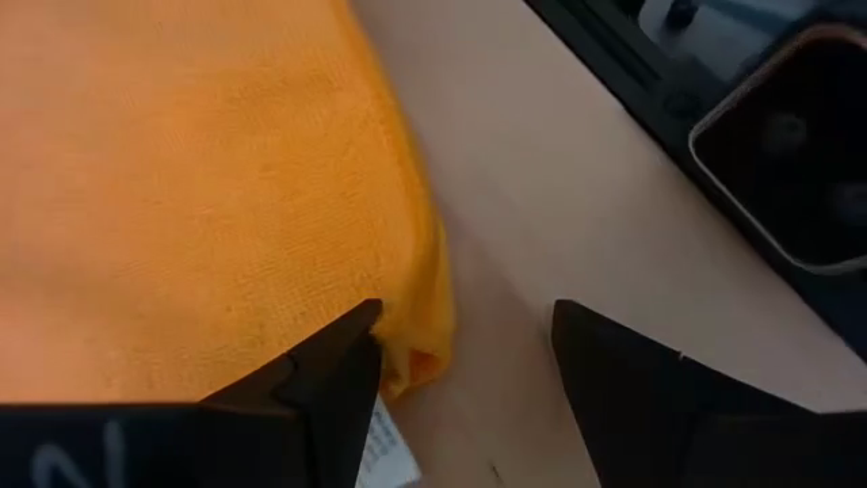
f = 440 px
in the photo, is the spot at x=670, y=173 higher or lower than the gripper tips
Higher
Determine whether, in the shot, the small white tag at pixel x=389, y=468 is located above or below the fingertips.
Below
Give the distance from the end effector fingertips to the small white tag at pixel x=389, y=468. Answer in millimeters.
About 41 mm
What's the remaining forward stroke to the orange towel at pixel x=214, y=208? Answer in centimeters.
About 2.4 cm
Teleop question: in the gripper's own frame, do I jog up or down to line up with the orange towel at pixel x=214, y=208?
Up
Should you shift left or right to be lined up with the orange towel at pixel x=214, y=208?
Left
